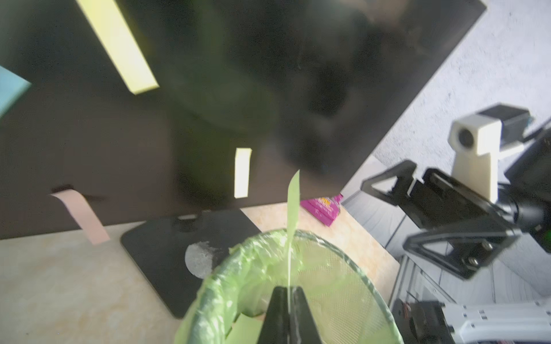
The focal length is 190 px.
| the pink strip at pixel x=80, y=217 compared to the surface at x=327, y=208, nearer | the pink strip at pixel x=80, y=217 |
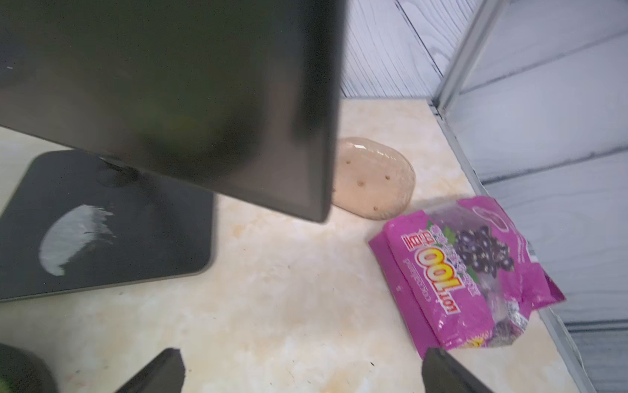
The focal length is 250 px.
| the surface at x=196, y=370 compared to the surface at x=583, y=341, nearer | the surface at x=196, y=370 |
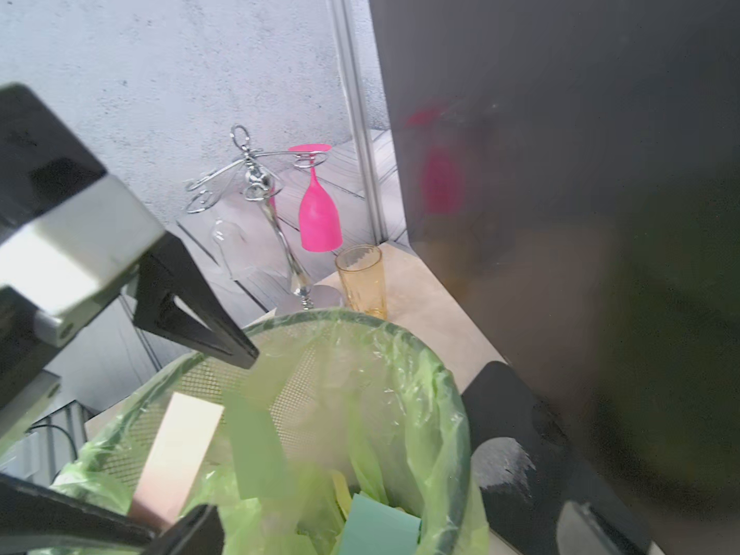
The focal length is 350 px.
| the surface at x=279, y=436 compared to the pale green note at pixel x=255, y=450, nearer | the pale green note at pixel x=255, y=450 |
